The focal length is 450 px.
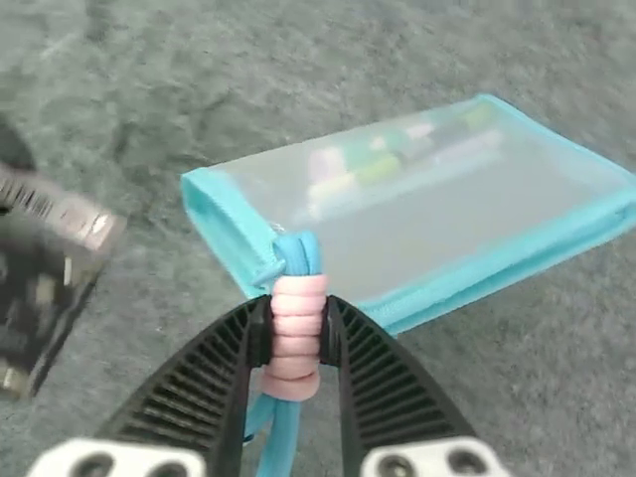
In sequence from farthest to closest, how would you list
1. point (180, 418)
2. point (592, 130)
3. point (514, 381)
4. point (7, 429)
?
point (592, 130), point (514, 381), point (7, 429), point (180, 418)

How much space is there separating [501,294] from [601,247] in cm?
9.0

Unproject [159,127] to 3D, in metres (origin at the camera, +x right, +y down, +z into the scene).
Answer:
(-0.100, -0.066, 0.268)

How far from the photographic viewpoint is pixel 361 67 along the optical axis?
0.983 ft

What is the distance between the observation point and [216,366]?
0.100m

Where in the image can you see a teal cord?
(283, 432)

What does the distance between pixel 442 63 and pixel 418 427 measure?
285mm

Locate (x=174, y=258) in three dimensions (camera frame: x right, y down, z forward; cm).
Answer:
(-9.0, 1.2, 26.2)

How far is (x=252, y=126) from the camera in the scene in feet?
0.918

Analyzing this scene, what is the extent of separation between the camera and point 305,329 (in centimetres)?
12.8

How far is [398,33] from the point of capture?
308 millimetres

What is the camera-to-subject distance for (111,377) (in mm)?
249

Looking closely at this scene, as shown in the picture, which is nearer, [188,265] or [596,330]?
[188,265]

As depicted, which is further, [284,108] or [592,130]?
[592,130]

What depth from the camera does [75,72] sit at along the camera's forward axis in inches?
10.27

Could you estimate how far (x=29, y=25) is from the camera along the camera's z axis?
0.258m

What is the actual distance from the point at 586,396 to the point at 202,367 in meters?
0.304

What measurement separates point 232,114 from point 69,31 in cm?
10.4
